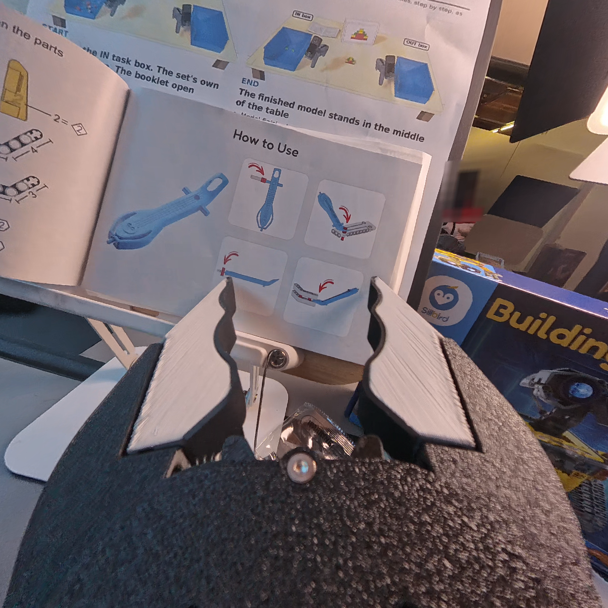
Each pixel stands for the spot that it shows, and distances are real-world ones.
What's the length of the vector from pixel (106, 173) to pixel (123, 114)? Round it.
4 cm
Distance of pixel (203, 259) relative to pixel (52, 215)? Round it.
8 cm
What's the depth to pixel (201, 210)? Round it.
16 cm
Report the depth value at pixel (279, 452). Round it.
25 cm
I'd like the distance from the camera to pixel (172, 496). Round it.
5 cm
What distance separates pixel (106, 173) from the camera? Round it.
16 cm
